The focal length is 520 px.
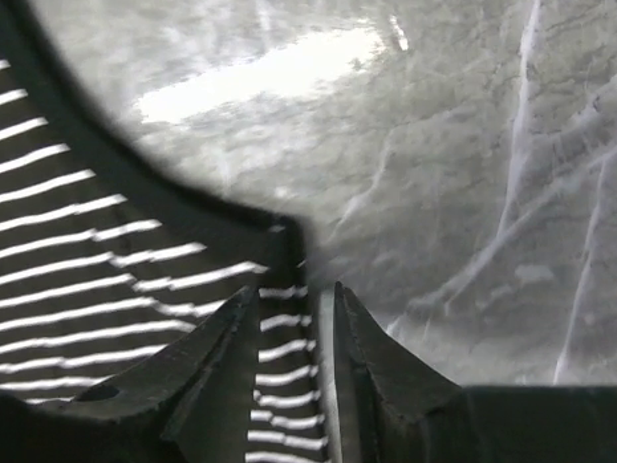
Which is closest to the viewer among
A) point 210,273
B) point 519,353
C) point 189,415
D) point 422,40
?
point 189,415

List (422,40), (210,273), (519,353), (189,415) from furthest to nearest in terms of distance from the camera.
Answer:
(210,273) → (519,353) → (422,40) → (189,415)

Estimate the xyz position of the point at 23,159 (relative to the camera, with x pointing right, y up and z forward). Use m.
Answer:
(-0.094, 0.023, 0.170)

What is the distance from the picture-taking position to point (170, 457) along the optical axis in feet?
0.20

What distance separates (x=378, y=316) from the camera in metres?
0.15

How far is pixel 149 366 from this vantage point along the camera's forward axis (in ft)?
0.29

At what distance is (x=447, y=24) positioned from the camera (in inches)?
4.69

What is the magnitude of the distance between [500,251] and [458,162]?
0.085ft

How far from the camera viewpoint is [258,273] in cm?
15.6

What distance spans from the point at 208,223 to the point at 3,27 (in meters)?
0.09

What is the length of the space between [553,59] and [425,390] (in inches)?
3.24

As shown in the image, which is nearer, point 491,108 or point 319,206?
point 491,108

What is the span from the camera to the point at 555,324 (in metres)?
0.14

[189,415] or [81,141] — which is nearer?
[189,415]

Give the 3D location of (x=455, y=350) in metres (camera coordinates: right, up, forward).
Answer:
(0.042, -0.034, 0.148)

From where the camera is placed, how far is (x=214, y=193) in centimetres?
15.5

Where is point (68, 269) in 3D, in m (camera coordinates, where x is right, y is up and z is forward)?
(-0.084, -0.014, 0.183)

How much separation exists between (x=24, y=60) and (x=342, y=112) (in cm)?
10.0

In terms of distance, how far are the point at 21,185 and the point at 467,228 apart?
0.472 feet

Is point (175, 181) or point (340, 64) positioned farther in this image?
point (175, 181)

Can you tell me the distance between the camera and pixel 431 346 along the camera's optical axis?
15.0cm

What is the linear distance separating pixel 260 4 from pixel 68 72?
6.6 centimetres

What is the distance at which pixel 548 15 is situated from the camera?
0.11 m
